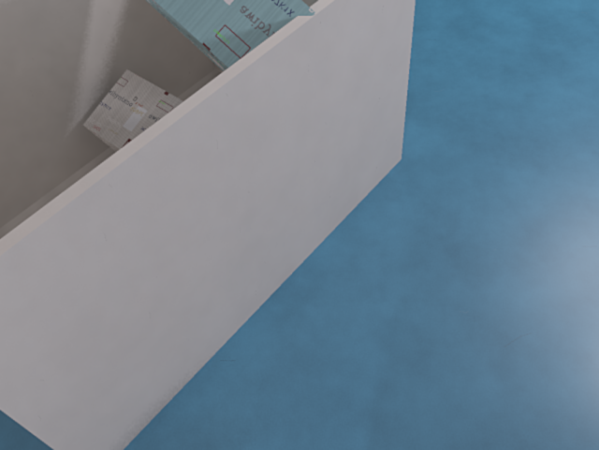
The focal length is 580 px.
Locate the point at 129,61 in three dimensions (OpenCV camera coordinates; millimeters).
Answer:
(-167, -161, 575)

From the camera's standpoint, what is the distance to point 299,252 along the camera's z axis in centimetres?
49.1

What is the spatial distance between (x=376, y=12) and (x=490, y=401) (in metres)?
0.287

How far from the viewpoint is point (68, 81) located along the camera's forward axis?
0.532m

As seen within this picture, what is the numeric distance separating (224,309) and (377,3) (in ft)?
0.801

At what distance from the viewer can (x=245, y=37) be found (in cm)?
35.2

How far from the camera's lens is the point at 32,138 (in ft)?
1.744

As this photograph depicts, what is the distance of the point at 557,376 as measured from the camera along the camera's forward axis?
426 millimetres

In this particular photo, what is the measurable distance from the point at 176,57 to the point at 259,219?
0.951 feet

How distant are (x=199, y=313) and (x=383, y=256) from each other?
17.3 cm

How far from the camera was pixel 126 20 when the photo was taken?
549 millimetres

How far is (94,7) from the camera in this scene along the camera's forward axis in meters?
0.517

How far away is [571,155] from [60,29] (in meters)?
0.481

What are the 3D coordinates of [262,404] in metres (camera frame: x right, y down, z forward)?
(-0.027, 0.133, 0.430)

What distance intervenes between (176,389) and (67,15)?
0.327 m

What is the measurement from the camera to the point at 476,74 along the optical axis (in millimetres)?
639

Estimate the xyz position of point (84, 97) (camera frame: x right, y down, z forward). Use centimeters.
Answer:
(-20.4, -12.1, 55.4)

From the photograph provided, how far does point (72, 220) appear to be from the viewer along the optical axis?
276 mm
